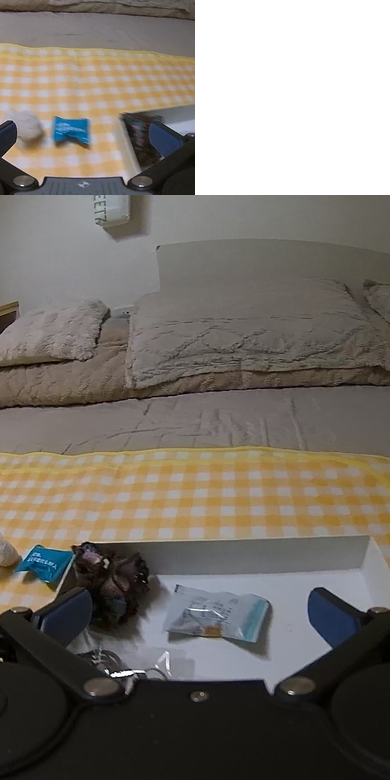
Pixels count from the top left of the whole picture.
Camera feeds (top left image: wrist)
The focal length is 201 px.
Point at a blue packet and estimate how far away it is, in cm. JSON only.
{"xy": [70, 130], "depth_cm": 33.2}
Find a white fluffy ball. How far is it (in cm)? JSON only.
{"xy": [27, 125], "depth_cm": 30.3}
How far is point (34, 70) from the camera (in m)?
0.466
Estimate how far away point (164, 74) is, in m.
0.522
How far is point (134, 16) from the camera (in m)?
0.838
